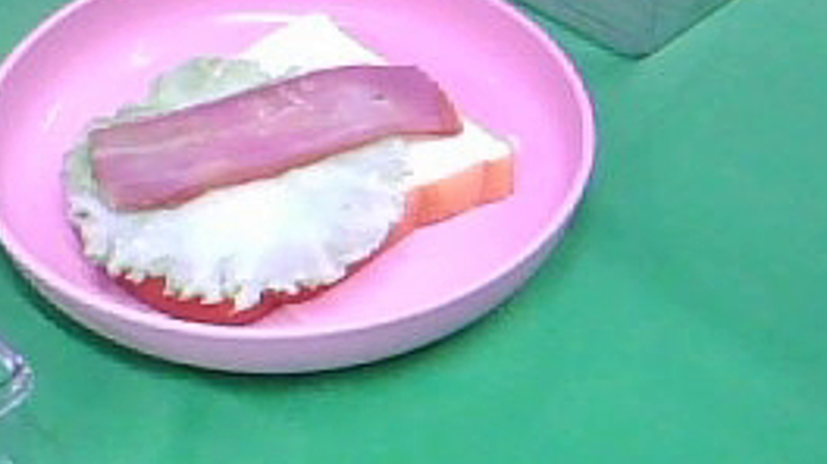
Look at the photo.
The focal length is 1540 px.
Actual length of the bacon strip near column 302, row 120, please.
approximately 4.8 inches
